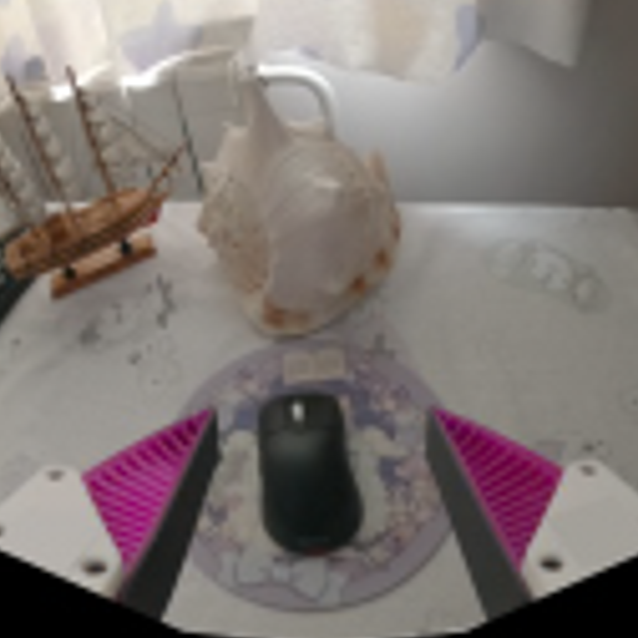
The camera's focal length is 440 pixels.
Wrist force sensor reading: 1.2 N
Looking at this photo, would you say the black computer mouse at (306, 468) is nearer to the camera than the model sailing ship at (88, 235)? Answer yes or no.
yes
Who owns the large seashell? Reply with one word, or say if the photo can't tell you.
Unknown
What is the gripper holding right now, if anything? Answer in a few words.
Nothing
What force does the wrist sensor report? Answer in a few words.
1.2 N
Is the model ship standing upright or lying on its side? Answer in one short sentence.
The model ship is standing upright on its stand.
